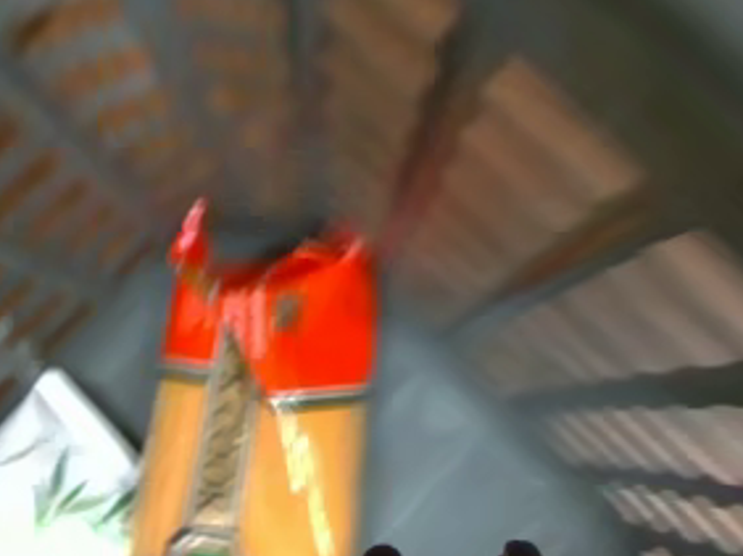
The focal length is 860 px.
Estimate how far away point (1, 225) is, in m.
0.218
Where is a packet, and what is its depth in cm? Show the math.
Position in the image: (243, 525)
Opposite edges: (143, 479), (354, 511)
Apparent size = sqrt((354 - 143)^2 + (511 - 479)^2) = 213 px
Actual size ≈ 7.0 cm
Distance = focal length * actual size / apparent size = 860 * 7.0 / 213 = 28.3 cm
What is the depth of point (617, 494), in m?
0.291
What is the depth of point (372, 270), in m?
0.301
